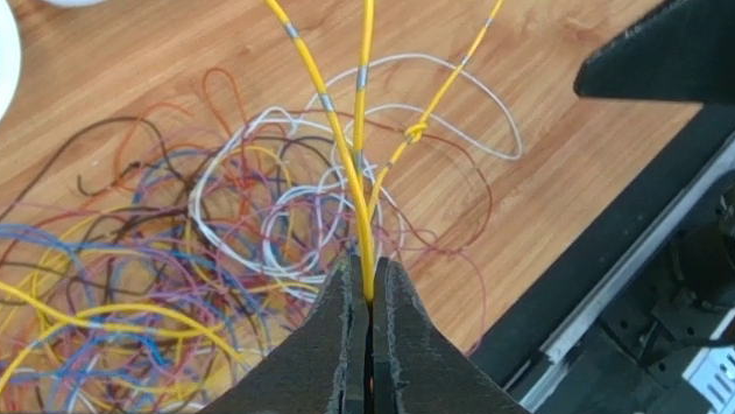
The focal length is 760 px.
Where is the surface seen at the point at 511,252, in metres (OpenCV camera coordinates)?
(0.105, 0.033, 0.548)

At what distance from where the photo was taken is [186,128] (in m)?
0.508

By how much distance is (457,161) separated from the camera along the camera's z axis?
560 mm

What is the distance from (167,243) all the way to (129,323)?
0.054m

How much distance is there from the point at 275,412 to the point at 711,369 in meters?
0.554

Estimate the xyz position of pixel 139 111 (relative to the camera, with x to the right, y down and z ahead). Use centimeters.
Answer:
(-15.2, -6.4, 50.2)

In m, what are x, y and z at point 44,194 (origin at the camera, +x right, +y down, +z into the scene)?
(-0.199, -0.008, 0.467)

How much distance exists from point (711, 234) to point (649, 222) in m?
0.067

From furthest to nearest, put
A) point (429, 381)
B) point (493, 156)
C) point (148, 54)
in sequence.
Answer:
1. point (493, 156)
2. point (148, 54)
3. point (429, 381)

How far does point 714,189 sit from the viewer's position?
61.6 cm

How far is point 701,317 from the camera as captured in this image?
56.0 cm

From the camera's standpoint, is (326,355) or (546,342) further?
(546,342)

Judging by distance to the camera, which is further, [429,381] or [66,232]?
[66,232]

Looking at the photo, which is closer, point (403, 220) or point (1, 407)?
point (1, 407)

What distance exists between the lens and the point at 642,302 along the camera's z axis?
1.815 feet

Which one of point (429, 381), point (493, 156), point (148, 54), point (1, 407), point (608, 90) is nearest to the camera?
point (429, 381)

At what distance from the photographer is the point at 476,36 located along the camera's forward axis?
60.5cm

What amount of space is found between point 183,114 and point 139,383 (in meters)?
0.178

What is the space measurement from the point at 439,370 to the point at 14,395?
40.2 centimetres

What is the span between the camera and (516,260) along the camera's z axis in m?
0.546

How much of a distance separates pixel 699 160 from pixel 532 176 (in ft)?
0.562

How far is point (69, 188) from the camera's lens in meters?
0.472

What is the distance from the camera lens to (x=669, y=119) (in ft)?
2.078
